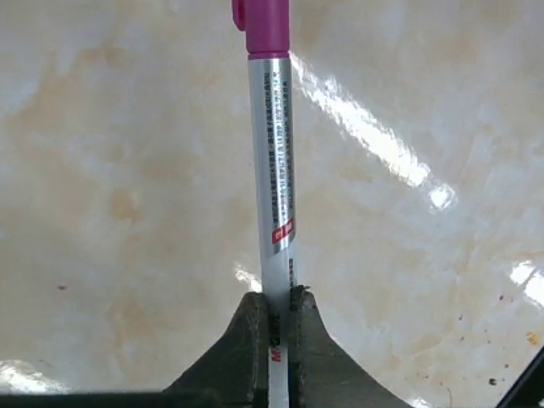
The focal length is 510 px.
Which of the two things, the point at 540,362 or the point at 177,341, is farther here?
the point at 540,362

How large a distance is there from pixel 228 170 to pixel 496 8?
14.3cm

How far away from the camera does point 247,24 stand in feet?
0.424

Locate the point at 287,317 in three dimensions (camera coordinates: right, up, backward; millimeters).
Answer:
(4, -30, -136)

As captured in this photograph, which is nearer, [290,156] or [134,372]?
[290,156]

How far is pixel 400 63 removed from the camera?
229 mm

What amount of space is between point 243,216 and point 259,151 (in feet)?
0.288

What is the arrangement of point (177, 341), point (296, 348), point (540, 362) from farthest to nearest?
1. point (540, 362)
2. point (177, 341)
3. point (296, 348)

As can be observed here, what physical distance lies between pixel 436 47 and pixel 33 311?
8.15 inches

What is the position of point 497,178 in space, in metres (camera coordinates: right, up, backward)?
(0.108, 0.012, -0.244)

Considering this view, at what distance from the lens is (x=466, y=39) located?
0.769 feet

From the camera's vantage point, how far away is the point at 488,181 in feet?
0.797

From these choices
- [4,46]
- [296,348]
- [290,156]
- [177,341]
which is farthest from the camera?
[177,341]

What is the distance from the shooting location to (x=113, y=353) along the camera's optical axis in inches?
8.43

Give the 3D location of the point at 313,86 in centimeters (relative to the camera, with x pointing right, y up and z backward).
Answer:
(1.8, 5.0, -22.2)

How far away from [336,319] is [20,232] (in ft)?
0.460

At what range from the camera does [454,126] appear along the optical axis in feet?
0.777

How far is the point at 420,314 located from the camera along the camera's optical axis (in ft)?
0.793

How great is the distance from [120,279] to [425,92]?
157 mm

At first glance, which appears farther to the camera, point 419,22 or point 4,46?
point 419,22

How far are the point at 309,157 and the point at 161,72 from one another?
70mm

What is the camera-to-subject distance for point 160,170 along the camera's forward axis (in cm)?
21.2

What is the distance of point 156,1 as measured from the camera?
0.677 ft
